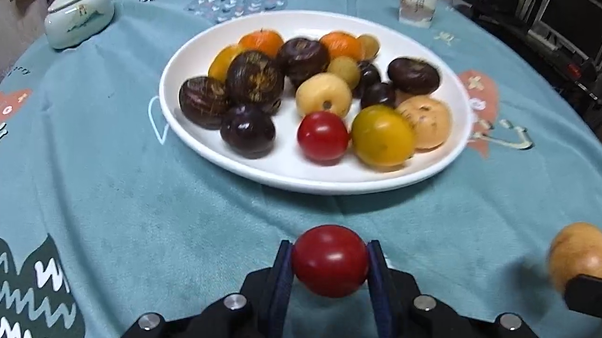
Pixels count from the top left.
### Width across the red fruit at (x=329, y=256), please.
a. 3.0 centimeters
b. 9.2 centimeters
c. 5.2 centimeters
a

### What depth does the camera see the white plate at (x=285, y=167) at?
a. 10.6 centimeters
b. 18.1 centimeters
b

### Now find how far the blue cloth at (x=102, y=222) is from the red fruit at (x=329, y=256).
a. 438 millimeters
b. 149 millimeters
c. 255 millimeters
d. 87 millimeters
b

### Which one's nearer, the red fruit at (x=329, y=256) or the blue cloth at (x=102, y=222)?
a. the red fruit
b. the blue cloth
a

